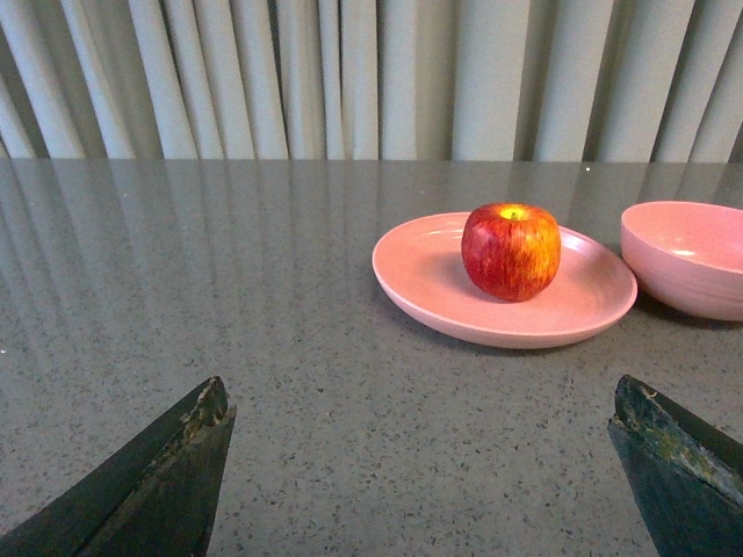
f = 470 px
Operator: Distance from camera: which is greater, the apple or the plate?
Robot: plate
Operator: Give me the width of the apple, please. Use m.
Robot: 0.068
